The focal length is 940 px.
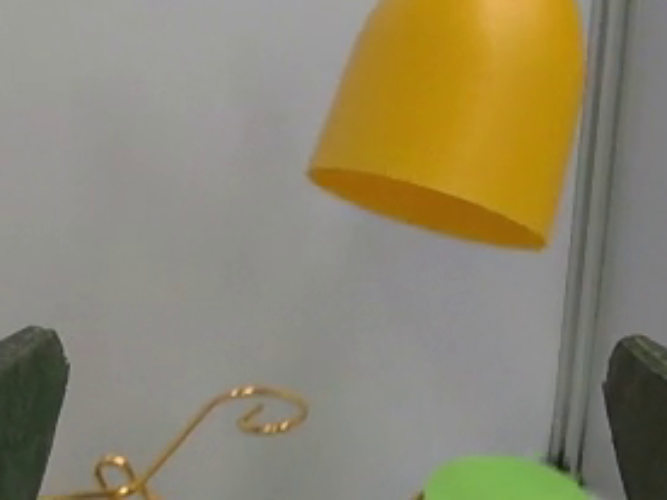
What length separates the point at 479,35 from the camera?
0.917 ft

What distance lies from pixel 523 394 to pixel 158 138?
0.514 metres

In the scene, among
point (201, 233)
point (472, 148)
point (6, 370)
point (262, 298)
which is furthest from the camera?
point (262, 298)

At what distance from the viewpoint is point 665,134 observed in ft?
2.853

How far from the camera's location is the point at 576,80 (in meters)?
0.302

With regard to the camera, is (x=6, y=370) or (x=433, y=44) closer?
(x=6, y=370)

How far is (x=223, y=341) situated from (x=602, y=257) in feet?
1.418

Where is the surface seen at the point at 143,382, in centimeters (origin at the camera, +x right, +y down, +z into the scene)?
(-13.6, 9.5, 67.6)

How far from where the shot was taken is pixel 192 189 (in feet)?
2.161

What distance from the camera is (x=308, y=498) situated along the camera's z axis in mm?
814

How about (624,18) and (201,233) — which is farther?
(624,18)

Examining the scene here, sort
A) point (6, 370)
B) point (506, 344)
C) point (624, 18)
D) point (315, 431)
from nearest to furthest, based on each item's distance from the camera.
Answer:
point (6, 370) → point (315, 431) → point (624, 18) → point (506, 344)

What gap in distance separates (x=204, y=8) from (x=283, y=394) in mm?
303

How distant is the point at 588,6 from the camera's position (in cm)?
87.3

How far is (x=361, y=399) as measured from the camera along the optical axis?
822 mm

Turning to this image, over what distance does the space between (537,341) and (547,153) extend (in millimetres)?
702

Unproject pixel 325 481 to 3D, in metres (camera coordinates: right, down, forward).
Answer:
(-0.007, 0.202, 0.821)

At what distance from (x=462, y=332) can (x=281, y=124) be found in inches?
11.83

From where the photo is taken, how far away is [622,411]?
14.1cm

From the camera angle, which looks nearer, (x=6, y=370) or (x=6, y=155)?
(x=6, y=370)

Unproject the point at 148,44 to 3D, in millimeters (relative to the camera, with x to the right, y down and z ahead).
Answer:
(-120, -134, 612)

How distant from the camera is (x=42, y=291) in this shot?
1.995 feet

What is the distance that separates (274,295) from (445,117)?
0.467 metres
